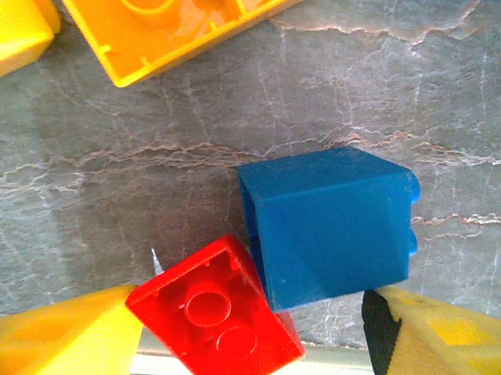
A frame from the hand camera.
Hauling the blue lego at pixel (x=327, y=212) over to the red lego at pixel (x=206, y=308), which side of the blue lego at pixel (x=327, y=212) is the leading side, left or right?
Left.
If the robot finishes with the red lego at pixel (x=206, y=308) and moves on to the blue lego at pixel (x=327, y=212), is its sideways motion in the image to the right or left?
Right.
